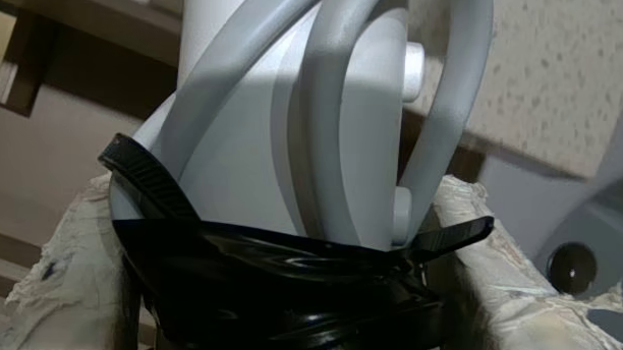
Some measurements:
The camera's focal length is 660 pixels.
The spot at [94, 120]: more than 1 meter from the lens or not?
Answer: no
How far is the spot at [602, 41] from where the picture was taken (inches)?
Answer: About 12.2 inches.
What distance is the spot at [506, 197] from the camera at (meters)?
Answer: Somewhere near 0.540 meters.
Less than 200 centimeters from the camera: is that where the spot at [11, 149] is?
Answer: yes
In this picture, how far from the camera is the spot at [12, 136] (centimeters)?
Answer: It's roughly 78.4 centimeters from the lens.
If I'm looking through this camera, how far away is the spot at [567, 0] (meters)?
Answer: It's about 0.306 meters away.
